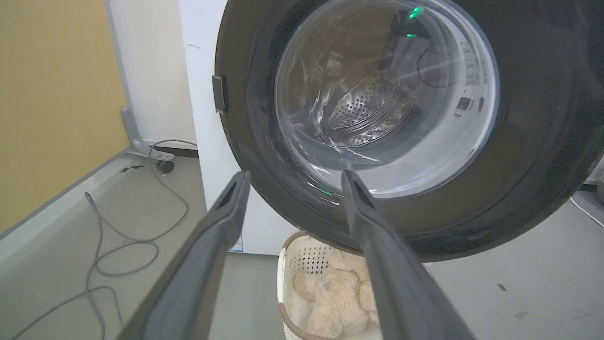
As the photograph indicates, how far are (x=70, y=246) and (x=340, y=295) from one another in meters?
0.764

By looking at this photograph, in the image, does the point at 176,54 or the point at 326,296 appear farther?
the point at 176,54

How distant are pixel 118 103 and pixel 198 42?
767 millimetres

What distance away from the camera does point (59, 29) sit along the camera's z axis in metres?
0.626

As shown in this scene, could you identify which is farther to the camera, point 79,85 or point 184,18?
point 79,85

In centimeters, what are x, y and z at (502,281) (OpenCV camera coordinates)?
(58.8, 34.4, 64.7)

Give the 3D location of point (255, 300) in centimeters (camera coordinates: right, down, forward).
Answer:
(-11.2, 33.0, 55.4)

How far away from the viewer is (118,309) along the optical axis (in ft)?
1.649

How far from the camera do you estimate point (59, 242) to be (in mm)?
639

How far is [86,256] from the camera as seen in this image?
2.004 feet

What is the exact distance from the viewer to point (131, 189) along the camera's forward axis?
86.7 centimetres

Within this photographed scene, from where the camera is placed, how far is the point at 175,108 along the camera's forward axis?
38.27 inches

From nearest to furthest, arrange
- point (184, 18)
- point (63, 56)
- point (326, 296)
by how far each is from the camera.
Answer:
point (184, 18), point (326, 296), point (63, 56)

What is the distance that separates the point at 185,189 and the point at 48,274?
435 mm

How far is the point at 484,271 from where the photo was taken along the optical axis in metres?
0.671

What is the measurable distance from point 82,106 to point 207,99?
65.7cm

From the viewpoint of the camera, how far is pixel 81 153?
0.760m

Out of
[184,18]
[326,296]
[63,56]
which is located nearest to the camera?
[184,18]

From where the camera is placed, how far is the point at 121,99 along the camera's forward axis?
2.967 ft

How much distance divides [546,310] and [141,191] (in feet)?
4.369

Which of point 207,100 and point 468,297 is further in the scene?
point 468,297

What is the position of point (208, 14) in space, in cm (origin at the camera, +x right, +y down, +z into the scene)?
(-14.1, -22.8, 34.5)

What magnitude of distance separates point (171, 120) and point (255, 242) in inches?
28.28
